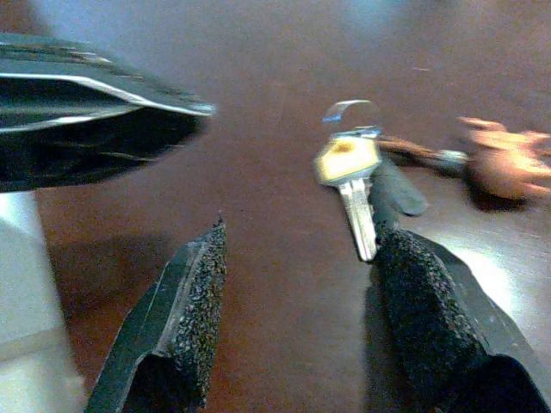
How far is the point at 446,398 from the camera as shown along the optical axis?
2.89 inches

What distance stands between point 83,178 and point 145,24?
0.18 meters

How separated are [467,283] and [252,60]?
15.5 centimetres

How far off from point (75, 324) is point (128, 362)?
0.188 ft

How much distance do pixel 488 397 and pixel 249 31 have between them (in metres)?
0.20

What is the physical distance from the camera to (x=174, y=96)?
89 mm

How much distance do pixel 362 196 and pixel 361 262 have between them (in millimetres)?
25

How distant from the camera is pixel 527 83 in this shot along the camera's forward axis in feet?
0.47

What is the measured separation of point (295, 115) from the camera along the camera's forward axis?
15.3 centimetres

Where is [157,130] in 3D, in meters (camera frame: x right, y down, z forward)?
(-0.029, -0.018, 0.086)

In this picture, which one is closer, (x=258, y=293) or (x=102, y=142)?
(x=102, y=142)

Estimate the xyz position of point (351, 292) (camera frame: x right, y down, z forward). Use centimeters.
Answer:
(2.4, 2.8, 10.8)

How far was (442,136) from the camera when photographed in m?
0.13

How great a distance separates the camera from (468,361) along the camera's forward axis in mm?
66

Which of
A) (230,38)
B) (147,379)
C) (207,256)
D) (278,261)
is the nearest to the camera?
(147,379)

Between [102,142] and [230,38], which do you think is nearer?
[102,142]

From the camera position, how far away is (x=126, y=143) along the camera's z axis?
3.35 inches

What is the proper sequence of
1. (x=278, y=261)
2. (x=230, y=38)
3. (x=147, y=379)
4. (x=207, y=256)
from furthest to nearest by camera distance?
(x=230, y=38)
(x=278, y=261)
(x=207, y=256)
(x=147, y=379)

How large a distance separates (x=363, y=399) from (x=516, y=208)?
80mm

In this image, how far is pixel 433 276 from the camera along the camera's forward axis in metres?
0.08

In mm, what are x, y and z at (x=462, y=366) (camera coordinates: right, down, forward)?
(36, 32, 67)

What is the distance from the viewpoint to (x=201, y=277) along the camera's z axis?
84 mm

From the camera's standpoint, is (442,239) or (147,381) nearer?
(147,381)
